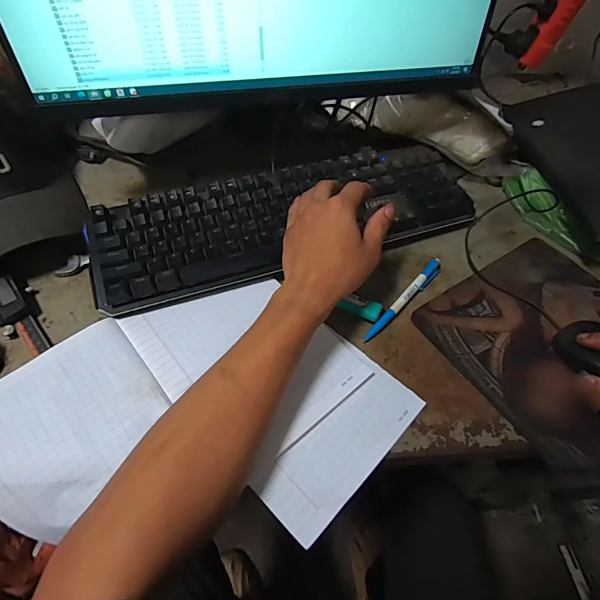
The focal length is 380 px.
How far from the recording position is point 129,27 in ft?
1.15

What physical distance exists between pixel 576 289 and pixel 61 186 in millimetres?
610

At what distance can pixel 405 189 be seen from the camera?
1.519 ft

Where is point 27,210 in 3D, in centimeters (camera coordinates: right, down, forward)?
(-29.0, -9.5, 40.4)

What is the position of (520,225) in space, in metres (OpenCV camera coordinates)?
(0.282, -0.096, 0.485)

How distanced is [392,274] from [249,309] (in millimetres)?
166

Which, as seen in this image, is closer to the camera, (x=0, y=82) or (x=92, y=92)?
(x=92, y=92)

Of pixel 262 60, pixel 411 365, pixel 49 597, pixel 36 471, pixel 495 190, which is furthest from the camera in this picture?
pixel 495 190

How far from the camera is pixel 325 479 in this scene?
301mm

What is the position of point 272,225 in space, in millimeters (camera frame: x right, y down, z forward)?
(-31, -82, 416)

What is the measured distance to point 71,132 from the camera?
1.770ft

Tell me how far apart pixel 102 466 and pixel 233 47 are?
0.40 meters

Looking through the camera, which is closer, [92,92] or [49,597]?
[49,597]

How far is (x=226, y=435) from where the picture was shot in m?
0.26

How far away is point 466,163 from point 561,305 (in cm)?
22.5

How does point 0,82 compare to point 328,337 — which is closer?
point 328,337

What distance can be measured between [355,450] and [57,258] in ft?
1.18

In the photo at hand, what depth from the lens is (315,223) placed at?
1.113ft

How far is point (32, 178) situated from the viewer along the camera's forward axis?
16.89 inches

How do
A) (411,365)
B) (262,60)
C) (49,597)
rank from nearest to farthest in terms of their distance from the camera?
(49,597) < (411,365) < (262,60)

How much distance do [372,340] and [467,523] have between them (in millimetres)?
348

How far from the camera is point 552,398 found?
1.119 feet

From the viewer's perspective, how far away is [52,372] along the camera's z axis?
1.090 ft
